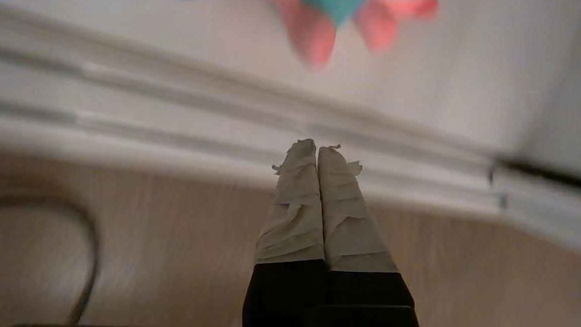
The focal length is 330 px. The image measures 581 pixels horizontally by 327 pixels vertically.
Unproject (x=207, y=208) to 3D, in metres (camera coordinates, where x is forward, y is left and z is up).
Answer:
(0.441, 0.114, -0.061)

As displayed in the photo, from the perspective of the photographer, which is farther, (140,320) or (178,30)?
(140,320)

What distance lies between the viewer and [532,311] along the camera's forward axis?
3.171 feet

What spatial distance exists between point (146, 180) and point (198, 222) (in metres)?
0.090

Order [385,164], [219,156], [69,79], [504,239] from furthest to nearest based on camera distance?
[504,239]
[385,164]
[219,156]
[69,79]

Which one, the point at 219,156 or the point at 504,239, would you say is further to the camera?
the point at 504,239

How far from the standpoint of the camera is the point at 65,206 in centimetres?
36.2

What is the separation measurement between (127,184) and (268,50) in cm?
23.0

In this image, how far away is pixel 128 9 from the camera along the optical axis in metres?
0.281

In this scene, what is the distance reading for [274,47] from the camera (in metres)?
0.347

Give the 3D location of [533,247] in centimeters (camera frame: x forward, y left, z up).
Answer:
(88.5, -65.4, -22.6)

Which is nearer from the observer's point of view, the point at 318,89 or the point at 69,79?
the point at 69,79

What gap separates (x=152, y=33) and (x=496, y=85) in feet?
1.646

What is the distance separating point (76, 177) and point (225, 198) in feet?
0.588

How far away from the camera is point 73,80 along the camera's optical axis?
11.09 inches

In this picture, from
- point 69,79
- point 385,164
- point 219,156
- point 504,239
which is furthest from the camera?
point 504,239

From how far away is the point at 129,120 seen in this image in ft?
1.016

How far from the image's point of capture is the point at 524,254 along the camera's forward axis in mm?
874

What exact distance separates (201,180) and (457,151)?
39.9 centimetres

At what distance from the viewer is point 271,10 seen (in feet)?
1.099

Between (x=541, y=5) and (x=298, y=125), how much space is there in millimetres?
450

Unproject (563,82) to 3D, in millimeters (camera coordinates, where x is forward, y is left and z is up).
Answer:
(525, -433, 128)

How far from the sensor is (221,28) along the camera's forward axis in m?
0.319
